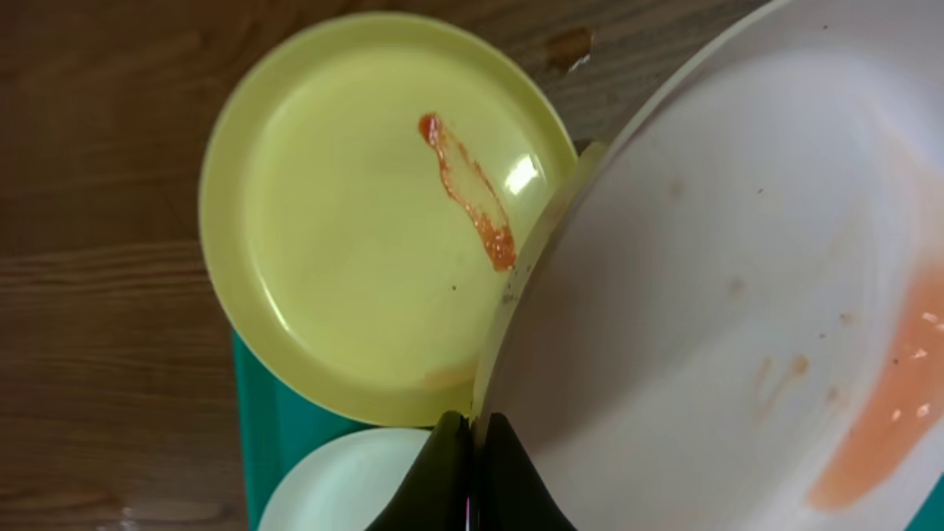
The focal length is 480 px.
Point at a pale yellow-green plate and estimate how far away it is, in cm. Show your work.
Pixel: (359, 282)
Opposite edges: (211, 140), (489, 260)
Size in the image = √((489 - 211)² + (260 - 140)²) = 303 px
Actual size ≈ 15.5 cm
Distance = focal length · actual size / size in the image = 480 · 15.5 / 303 = 24.6 cm
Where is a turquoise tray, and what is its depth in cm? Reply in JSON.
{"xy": [286, 427], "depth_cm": 26.4}
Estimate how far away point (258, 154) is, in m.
0.251
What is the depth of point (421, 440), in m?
0.242
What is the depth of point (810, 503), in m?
0.123
